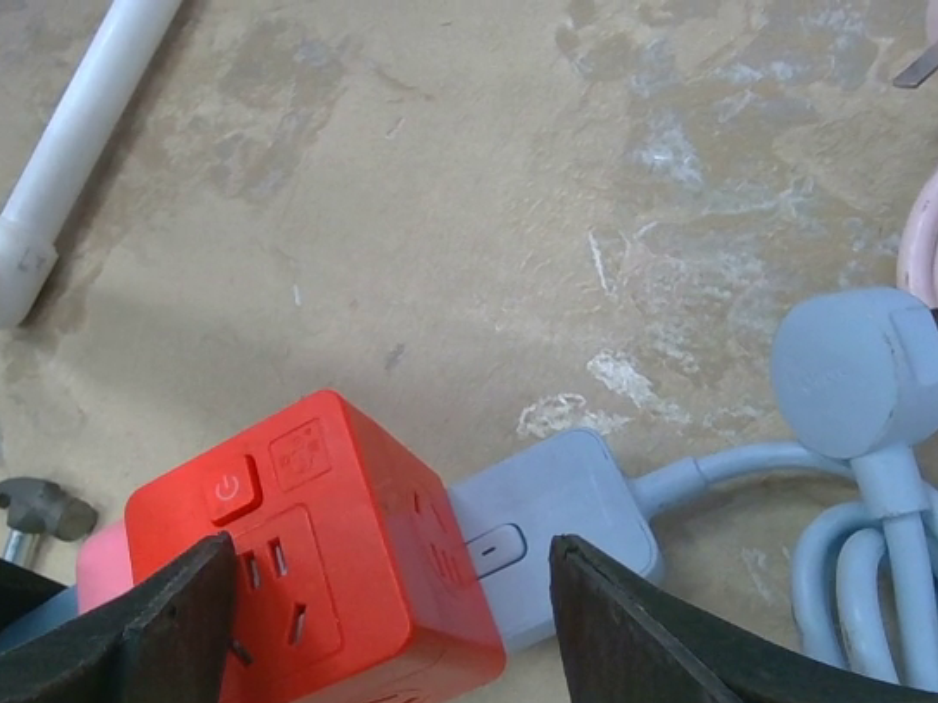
The straight-line distance between the gripper tips and the red cube socket is 1.4 cm.
